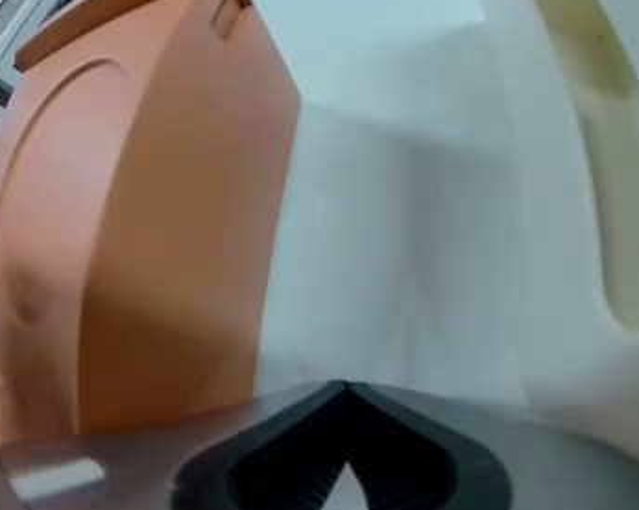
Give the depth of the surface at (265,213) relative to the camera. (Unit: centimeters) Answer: 11.9 centimeters
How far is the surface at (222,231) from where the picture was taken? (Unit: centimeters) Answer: 9.8 centimeters
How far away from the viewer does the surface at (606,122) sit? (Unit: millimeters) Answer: 83 millimeters
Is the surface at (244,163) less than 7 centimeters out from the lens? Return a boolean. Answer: false
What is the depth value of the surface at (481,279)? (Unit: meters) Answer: 0.098 meters
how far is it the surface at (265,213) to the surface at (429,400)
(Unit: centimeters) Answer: 10.8 centimeters
